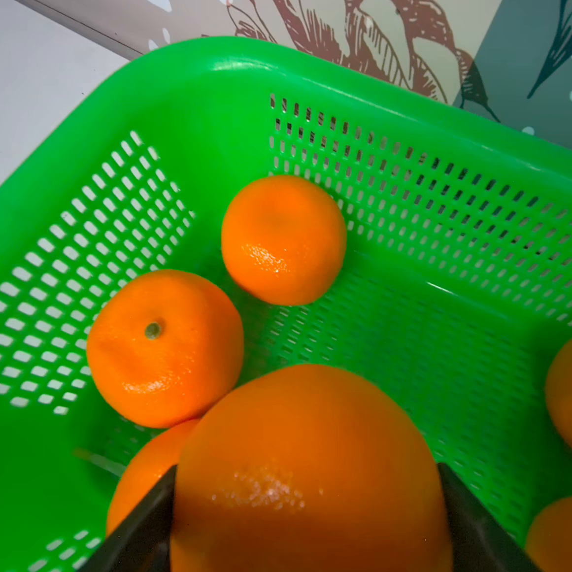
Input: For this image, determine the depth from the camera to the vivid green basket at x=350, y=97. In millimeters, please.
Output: 169
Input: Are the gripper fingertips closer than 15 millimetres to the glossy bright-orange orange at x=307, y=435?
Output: no
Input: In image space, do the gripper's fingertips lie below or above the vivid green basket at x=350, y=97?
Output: below
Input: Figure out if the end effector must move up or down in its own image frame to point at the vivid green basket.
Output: up
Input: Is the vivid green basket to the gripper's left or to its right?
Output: right
